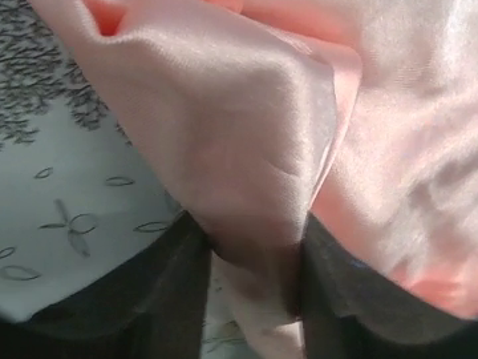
Q1. Operator question: is the shiny cloth at pixel x=352, y=29 to the gripper's left in this view?
A1. No.

Q2. How far does the arm still need to advance before the fingertips are even with the shiny cloth at pixel x=352, y=29 in metres? Tell me briefly.
A2. About 0.041m along the axis.

